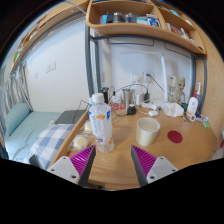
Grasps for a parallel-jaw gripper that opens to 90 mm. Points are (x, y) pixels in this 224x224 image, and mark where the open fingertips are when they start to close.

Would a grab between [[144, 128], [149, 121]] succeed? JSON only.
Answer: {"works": true}

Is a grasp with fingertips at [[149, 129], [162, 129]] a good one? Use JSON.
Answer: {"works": true}

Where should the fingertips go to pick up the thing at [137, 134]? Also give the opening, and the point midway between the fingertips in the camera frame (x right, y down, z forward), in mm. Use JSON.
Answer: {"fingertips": [[134, 132], [158, 137]], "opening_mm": 90, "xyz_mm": [120, 82, 285]}

